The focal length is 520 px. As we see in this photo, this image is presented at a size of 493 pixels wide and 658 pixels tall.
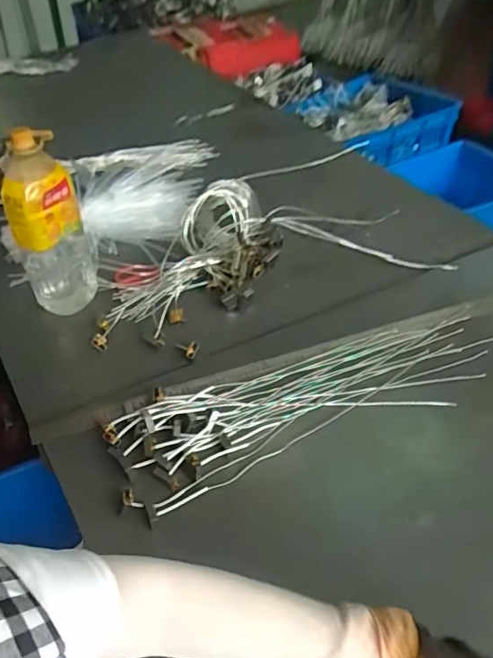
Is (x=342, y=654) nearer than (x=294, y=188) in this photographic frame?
Yes

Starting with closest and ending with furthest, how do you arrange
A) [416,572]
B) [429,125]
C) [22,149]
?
[416,572], [22,149], [429,125]

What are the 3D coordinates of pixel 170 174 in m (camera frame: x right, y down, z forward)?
(-0.188, -0.328, 1.346)

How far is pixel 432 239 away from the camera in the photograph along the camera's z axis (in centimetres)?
127.0

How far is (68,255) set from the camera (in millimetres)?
985

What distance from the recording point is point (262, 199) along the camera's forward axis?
1.322 meters

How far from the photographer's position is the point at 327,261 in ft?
3.698

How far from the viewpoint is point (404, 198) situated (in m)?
1.306

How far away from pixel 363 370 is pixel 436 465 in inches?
7.91

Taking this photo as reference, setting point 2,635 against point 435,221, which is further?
point 435,221

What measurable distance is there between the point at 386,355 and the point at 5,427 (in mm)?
966

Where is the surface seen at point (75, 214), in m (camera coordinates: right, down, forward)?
(-0.306, -0.187, 0.977)

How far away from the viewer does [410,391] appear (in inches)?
33.42

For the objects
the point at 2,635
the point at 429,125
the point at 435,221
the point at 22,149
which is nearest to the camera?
the point at 2,635

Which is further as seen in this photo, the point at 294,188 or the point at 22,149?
the point at 294,188

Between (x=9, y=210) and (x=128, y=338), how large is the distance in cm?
27.7

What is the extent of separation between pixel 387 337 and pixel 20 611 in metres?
0.822

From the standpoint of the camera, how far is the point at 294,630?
14.05 inches

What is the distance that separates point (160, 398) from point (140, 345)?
17.1cm

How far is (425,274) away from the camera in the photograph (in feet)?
3.672

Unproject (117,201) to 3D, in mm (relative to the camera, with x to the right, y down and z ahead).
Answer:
(-294, -259, 1249)

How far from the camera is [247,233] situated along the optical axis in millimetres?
1116

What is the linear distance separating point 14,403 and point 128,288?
0.515m
